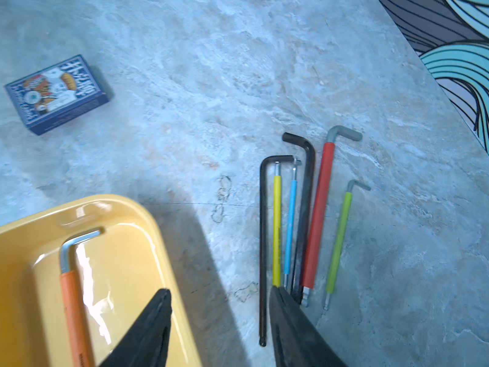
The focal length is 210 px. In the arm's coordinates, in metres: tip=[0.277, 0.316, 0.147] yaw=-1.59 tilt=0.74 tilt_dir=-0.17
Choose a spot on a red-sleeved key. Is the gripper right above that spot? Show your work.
Red-sleeved key: at (320, 216)
Spot straight below the gripper: (199, 265)
Error right in the image ≈ 0.147 m
Error up in the image ≈ 0.054 m
Image right, in the arm's axes = (cos(yaw), sin(yaw)) = (cos(-1.59), sin(-1.59)) = (-0.019, -1.000)
Image up, in the arm's axes = (-sin(yaw), cos(yaw)) = (1.000, -0.019)
Move = error right × image right + error up × image up = 0.147 × (-0.019, -1.000) + 0.054 × (1.000, -0.019) = (0.051, -0.148) m
Target = tip + move = (0.277, 0.316) + (0.051, -0.148) = (0.328, 0.168) m
Distance to move = √(0.051² + (-0.148)²) = 0.157 m
Lined up (within 0.02 m)? 0.157 ≥ 0.02, so no
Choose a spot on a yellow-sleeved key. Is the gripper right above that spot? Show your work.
Yellow-sleeved key: at (277, 228)
Spot straight below the gripper: (199, 265)
Error right in the image ≈ 0.091 m
Error up in the image ≈ 0.039 m
Image right, in the arm's axes = (cos(yaw), sin(yaw)) = (cos(-1.59), sin(-1.59)) = (-0.019, -1.000)
Image up, in the arm's axes = (-sin(yaw), cos(yaw)) = (1.000, -0.019)
Move = error right × image right + error up × image up = 0.091 × (-0.019, -1.000) + 0.039 × (1.000, -0.019) = (0.037, -0.092) m
Target = tip + move = (0.277, 0.316) + (0.037, -0.092) = (0.314, 0.224) m
Distance to move = √(0.037² + (-0.092)²) = 0.099 m
Lined up (within 0.02 m)? 0.099 ≥ 0.02, so no
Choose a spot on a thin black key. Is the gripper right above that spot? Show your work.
Thin black key: at (263, 247)
Spot straight below the gripper: (199, 265)
Error right in the image ≈ 0.074 m
Error up in the image ≈ 0.018 m
Image right, in the arm's axes = (cos(yaw), sin(yaw)) = (cos(-1.59), sin(-1.59)) = (-0.019, -1.000)
Image up, in the arm's axes = (-sin(yaw), cos(yaw)) = (1.000, -0.019)
Move = error right × image right + error up × image up = 0.074 × (-0.019, -1.000) + 0.018 × (1.000, -0.019) = (0.017, -0.074) m
Target = tip + move = (0.277, 0.316) + (0.017, -0.074) = (0.294, 0.242) m
Distance to move = √(0.017² + (-0.074)²) = 0.076 m
Lined up (within 0.02 m)? 0.076 ≥ 0.02, so no
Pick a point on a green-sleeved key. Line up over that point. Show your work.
Green-sleeved key: at (340, 241)
Spot straight below the gripper: (199, 265)
Error right in the image ≈ 0.171 m
Error up in the image ≈ 0.025 m
Image right, in the arm's axes = (cos(yaw), sin(yaw)) = (cos(-1.59), sin(-1.59)) = (-0.019, -1.000)
Image up, in the arm's axes = (-sin(yaw), cos(yaw)) = (1.000, -0.019)
Move = error right × image right + error up × image up = 0.171 × (-0.019, -1.000) + 0.025 × (1.000, -0.019) = (0.022, -0.171) m
Target = tip + move = (0.277, 0.316) + (0.022, -0.171) = (0.299, 0.145) m
Distance to move = √(0.022² + (-0.171)²) = 0.172 m
Lined up before the move (within 0.02 m)? 0.172 ≥ 0.02, so no
